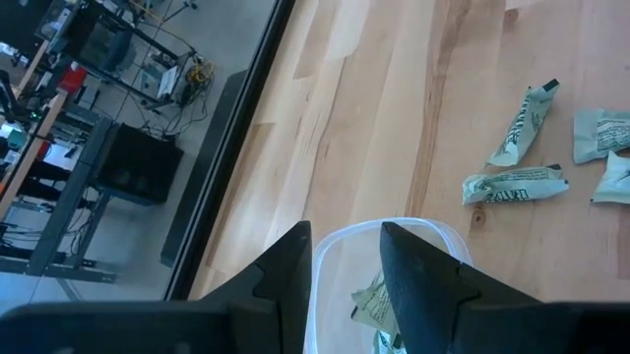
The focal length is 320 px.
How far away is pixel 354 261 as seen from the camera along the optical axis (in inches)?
9.15

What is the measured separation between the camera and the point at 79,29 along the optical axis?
2.67m

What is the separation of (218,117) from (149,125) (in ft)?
3.57

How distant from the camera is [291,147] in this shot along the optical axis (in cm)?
32.6

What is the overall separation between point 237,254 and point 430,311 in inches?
10.95

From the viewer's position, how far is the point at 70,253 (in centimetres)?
258.1

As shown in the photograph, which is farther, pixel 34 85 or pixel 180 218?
pixel 34 85

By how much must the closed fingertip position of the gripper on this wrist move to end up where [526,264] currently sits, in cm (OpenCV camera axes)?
(9.9, 2.5, 5.6)

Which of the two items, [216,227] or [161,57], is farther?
[161,57]

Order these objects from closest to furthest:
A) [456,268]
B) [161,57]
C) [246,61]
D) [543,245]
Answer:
[456,268] → [543,245] → [246,61] → [161,57]

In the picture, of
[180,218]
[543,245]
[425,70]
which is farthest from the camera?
[180,218]

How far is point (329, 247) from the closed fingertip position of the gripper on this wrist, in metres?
0.15

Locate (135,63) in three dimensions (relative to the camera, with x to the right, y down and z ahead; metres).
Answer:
(-1.880, -1.203, 3.256)

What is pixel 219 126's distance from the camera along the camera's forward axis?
2.31 m

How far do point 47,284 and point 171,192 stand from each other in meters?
2.50

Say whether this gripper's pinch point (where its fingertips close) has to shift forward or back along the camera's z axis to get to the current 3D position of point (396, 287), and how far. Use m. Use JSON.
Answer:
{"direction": "back", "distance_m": 0.020}

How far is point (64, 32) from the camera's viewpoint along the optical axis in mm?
2586

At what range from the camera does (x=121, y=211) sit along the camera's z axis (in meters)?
2.93

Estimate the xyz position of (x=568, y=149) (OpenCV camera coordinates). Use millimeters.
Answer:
(136, -16, 171)

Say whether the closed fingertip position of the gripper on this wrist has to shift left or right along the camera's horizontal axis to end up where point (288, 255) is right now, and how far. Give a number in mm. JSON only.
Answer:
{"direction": "left", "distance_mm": 17}

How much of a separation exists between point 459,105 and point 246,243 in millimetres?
227

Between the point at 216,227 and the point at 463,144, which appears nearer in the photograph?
the point at 463,144

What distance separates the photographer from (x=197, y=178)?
7.352 feet

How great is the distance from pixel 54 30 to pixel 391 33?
352.9cm

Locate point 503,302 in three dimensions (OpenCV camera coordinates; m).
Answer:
(0.034, 0.022, 0.057)

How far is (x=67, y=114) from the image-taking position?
2.59 meters
